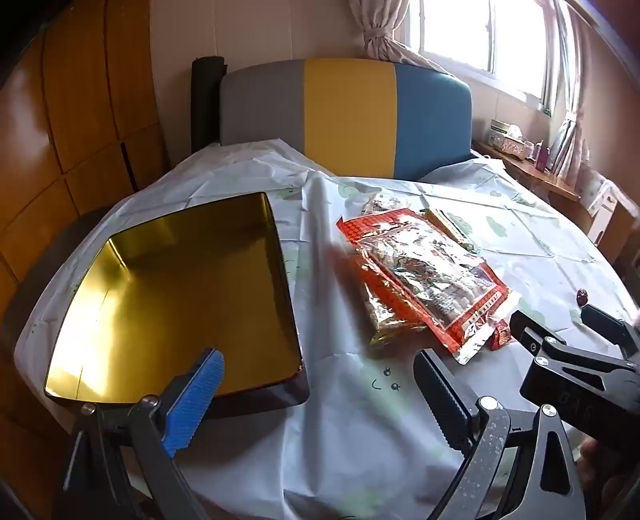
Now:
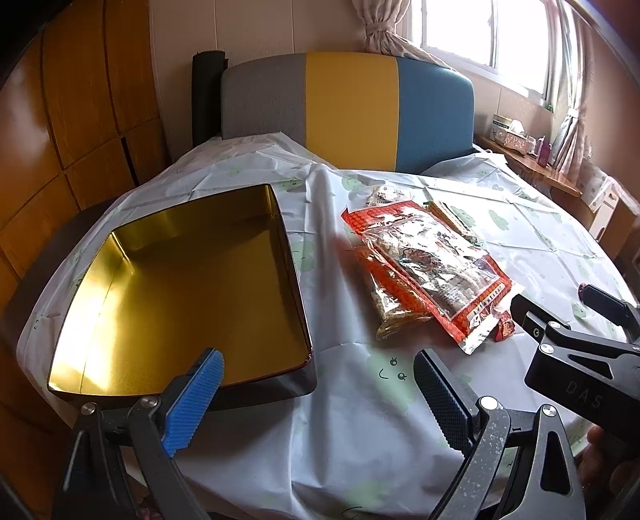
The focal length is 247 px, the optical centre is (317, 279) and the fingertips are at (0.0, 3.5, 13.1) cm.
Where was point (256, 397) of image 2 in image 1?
[248, 407]
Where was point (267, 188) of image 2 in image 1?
[263, 196]
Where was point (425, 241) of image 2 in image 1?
[420, 249]
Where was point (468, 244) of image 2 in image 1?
[464, 252]
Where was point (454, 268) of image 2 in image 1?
[449, 276]
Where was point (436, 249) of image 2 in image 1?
[432, 257]
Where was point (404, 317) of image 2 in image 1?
[398, 327]
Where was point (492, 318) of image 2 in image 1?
[488, 327]
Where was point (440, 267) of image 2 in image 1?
[435, 276]
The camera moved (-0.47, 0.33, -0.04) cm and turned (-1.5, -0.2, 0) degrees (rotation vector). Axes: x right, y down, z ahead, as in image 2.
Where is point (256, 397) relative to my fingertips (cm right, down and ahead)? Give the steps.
In image 1: (248, 407)
Lens distortion: too large to triangulate
Depth ≈ 15.5 cm
Right of the camera ≈ -4.3 cm
Down from the camera ≈ 8.3 cm
Offset = (right, down, depth) − fingertips = (-4.3, 8.3, 15.5) − (0.0, 3.5, 13.1) = (-4.3, 4.8, 2.4) cm
Between the fingers? no
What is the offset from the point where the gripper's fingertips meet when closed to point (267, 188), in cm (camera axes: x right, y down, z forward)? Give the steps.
In image 1: (263, 196)
Lens distortion: small
Corrected for the turn = (263, 196) rotated by (1.5, 0.2, 0) degrees = (263, 189)
Parallax in x = 263 − 267 = -4 px, too small to triangulate
Depth ≈ 32.1 cm
Right of the camera ≈ -6.9 cm
Down from the camera ≈ -12.6 cm
Offset = (right, down, depth) − fingertips = (-6.9, -12.6, 32.1) − (0.0, 3.5, 13.1) = (-6.9, -16.1, 19.0) cm
Between the fingers? no
